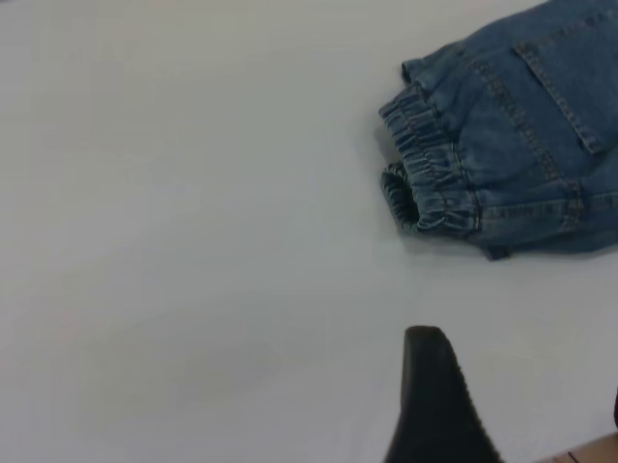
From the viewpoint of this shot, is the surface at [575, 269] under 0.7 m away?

Yes.

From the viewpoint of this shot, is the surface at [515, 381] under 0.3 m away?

No.

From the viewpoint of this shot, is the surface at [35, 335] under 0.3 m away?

No.

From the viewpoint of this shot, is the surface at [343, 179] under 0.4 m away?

No.

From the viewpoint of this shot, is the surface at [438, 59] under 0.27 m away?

No.

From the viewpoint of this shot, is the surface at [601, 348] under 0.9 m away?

Yes.

